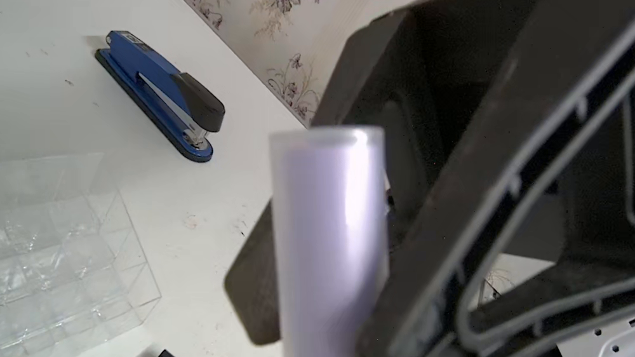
In terms of the image's left and right, which way does the lilac tube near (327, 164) go to reach the blue stapler? Format: JSON
Answer: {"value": "left"}
If a person carried the blue stapler to the lilac tube, would they be moving it farther from the camera or closer to the camera? Format: JSON
Answer: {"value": "closer"}
To land on the blue stapler, should the lilac tube move up or down on screen? Format: JSON
Answer: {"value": "up"}
Check this for me: is the blue stapler narrower than 13 centimetres? Format: JSON
Answer: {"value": true}
